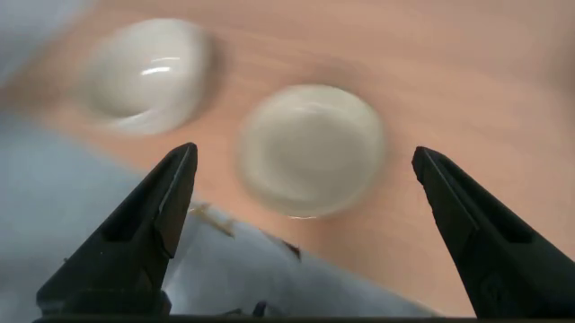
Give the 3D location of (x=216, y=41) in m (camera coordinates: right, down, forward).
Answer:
(-0.107, -0.182, 0.452)

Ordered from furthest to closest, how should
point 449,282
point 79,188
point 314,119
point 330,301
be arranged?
point 330,301
point 79,188
point 314,119
point 449,282

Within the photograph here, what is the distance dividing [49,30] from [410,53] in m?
0.582

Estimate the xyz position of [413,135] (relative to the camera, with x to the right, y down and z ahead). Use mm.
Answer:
(137, -27, 319)

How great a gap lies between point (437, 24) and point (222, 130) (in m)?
0.323

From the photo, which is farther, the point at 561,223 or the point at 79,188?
the point at 79,188

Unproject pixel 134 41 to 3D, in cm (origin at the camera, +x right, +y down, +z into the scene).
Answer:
(-20.6, -16.0, 39.7)

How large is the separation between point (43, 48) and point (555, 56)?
2.465 ft

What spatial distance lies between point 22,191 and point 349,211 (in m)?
0.626

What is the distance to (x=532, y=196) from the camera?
269 millimetres

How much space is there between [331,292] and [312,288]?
0.215ft

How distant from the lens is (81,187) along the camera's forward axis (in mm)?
658

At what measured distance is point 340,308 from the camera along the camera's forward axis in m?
0.931

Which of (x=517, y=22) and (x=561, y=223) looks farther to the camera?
(x=517, y=22)

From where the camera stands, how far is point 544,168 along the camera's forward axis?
28.0 cm

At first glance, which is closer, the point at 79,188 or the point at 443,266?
the point at 443,266

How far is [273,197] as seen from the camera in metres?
0.305

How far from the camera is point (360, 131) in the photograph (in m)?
0.328

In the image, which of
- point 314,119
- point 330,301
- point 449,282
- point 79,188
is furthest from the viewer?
point 330,301

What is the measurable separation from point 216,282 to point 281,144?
889 millimetres

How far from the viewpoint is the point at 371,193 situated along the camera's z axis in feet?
0.961

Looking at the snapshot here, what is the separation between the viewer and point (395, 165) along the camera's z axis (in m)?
0.303

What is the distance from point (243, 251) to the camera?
3.538 ft
